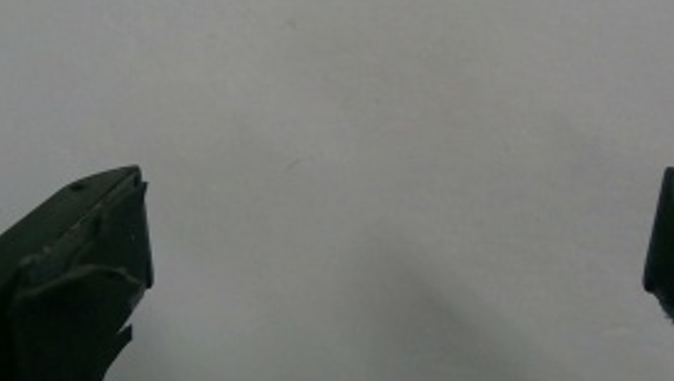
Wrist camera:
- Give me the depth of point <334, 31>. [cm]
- 17.7 centimeters
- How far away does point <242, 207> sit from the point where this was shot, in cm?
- 15.6 centimeters
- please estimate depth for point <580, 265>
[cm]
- 15.0 centimeters
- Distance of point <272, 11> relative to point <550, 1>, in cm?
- 9.6 centimeters
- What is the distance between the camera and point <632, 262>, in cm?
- 15.0 centimeters
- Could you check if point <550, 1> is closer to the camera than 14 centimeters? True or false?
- false
